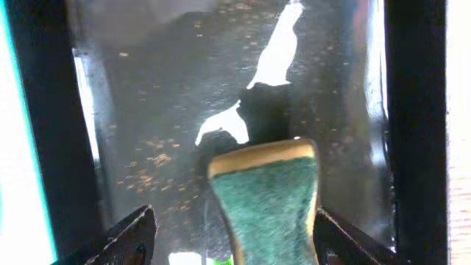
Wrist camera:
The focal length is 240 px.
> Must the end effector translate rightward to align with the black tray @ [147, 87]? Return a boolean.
false
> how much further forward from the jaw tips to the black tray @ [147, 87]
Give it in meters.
0.065 meters
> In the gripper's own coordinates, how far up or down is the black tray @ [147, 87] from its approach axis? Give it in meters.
up 0.036 meters
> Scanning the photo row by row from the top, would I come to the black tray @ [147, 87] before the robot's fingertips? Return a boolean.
true
